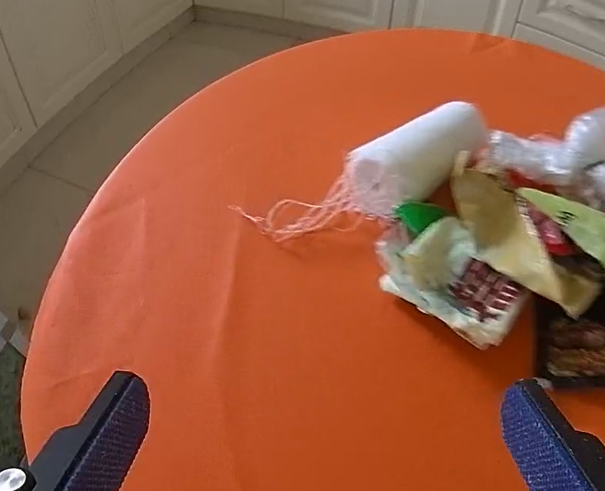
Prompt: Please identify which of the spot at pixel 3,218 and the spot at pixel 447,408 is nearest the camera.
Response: spot at pixel 447,408

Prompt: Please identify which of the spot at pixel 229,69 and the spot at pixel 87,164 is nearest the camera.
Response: spot at pixel 87,164

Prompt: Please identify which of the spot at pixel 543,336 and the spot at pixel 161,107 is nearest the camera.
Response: spot at pixel 543,336

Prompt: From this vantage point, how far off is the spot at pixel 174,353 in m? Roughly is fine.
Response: 0.21

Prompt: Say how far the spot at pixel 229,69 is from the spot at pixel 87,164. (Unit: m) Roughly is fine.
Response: 0.58

